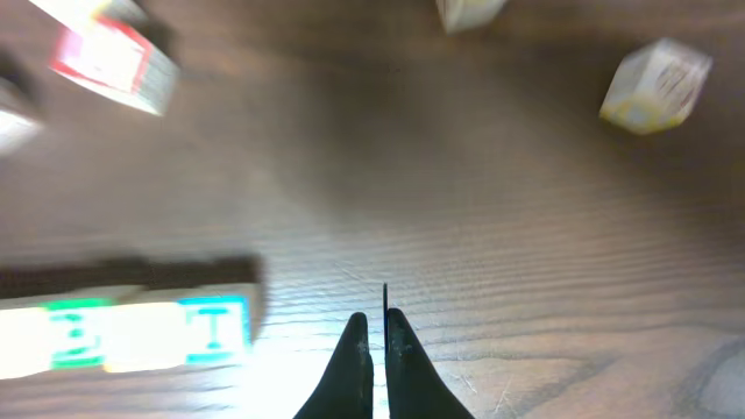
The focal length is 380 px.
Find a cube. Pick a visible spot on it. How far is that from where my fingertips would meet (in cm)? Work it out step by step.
Where the fingertips would meet: at (368, 347), depth ≈ 9.5 cm
Cube: at (218, 335), depth ≈ 17.9 cm
Forward = object depth − fingertip depth = 17.9 − 9.5 = 8.4 cm
Right of the fingertips ≈ -7.2 cm
Down from the fingertips ≈ 2.6 cm
Total distance = √(forward² + right² + down²) = √(8.4² + (-7.2)² + 2.6²) = 11.4 cm
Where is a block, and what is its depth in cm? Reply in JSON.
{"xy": [660, 75], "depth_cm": 19.2}
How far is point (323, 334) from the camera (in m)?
0.21
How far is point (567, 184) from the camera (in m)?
0.22
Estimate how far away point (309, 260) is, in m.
0.21
